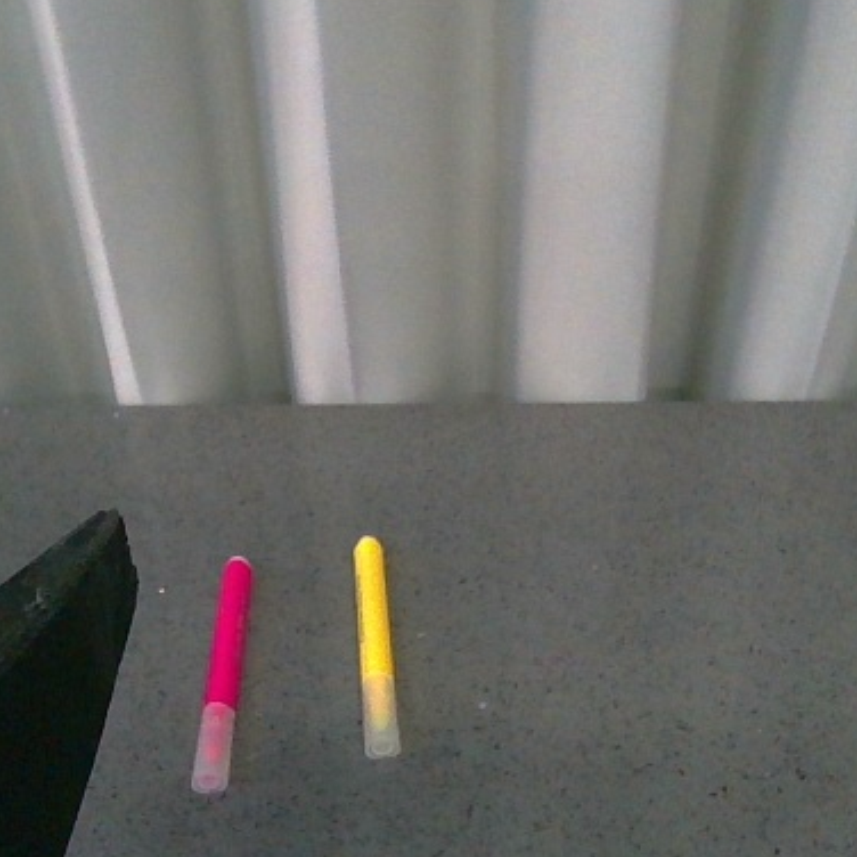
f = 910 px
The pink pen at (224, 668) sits 37.3 centimetres from the gripper's fingertips.
